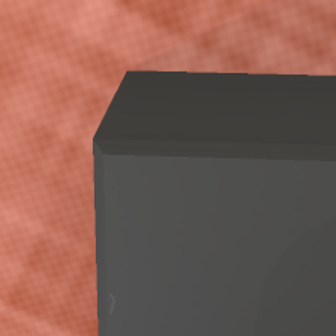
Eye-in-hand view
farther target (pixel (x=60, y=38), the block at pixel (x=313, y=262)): Pixel (x=60, y=38)
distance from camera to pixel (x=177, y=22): 9.6 centimetres
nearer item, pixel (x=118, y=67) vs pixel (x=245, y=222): Pixel (x=245, y=222)
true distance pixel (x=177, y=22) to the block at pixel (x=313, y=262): 4.6 centimetres
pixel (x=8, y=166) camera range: 10.4 centimetres
